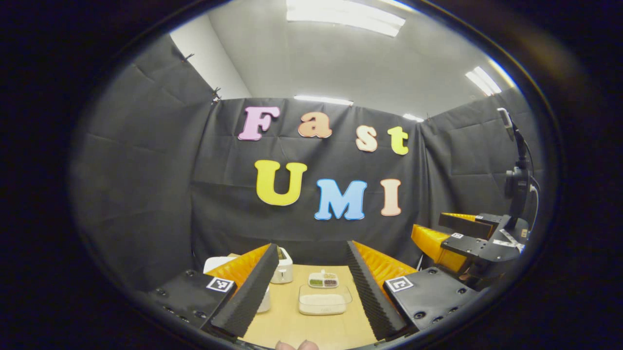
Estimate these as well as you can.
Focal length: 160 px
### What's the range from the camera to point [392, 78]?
Approximately 70.6 inches.

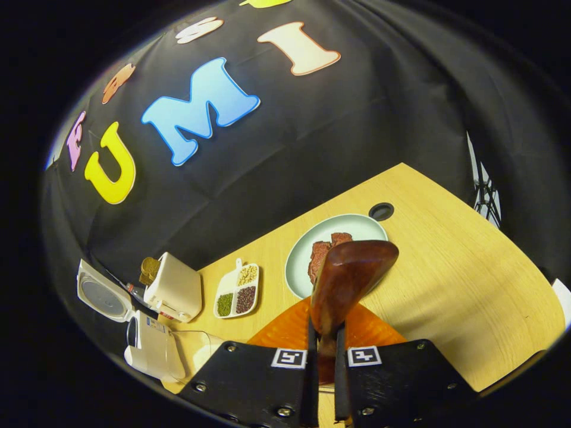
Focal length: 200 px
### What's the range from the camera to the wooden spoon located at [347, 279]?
Approximately 2.6 inches.

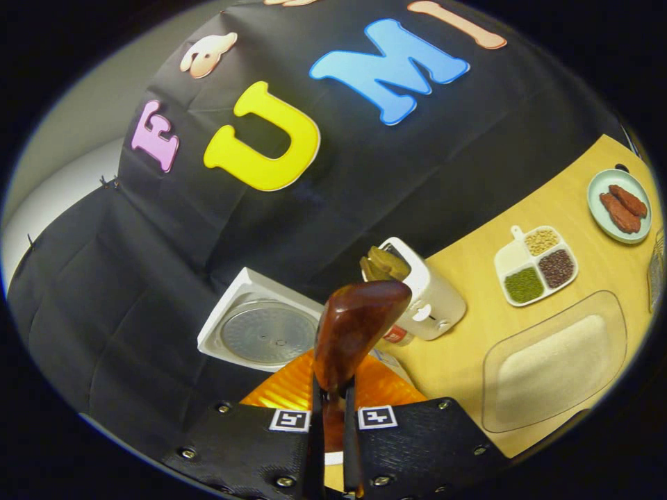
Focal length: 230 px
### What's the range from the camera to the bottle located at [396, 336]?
Approximately 17.7 inches.

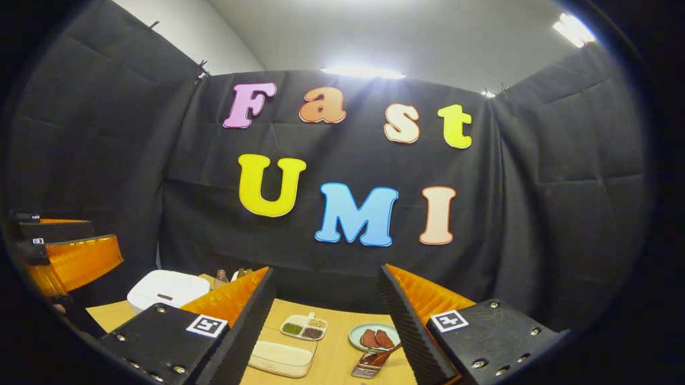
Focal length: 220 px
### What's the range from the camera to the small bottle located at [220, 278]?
Approximately 24.8 inches.

